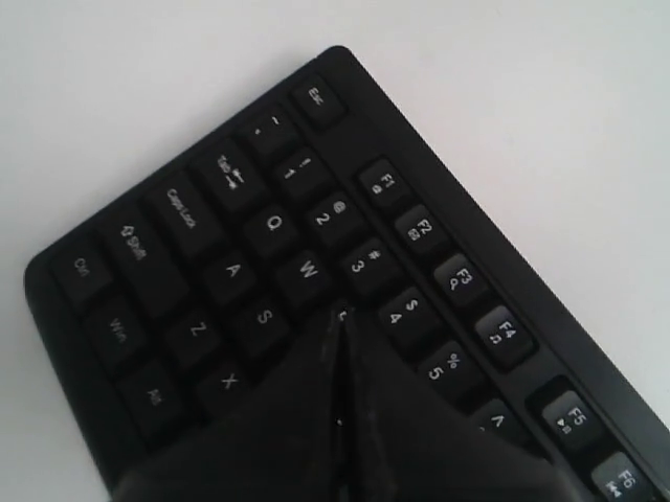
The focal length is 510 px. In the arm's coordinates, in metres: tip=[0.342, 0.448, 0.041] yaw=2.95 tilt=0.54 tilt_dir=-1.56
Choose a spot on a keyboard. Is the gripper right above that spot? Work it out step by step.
Keyboard: pixel (315, 203)
Going straight down, the gripper lands at: (354, 359)
Offset right in the picture ≈ -0.011 m
Offset up in the picture ≈ 0.049 m
Picture right, in the arm's axes = (cos(yaw), sin(yaw)) = (cos(2.95), sin(2.95)) = (-0.982, 0.190)
Picture up, in the arm's axes = (-sin(yaw), cos(yaw)) = (-0.190, -0.982)
Move = offset right × picture right + offset up × picture up = -0.011 × (-0.982, 0.190) + 0.049 × (-0.190, -0.982) = (0.001, -0.050) m
Goal = tip + move = (0.342, 0.448) + (0.001, -0.050) = (0.343, 0.398) m
Length of the move = √(0.001² + (-0.050)²) = 0.050 m
Lined up (within 0.02 m)? 0.050 ≥ 0.02, so no
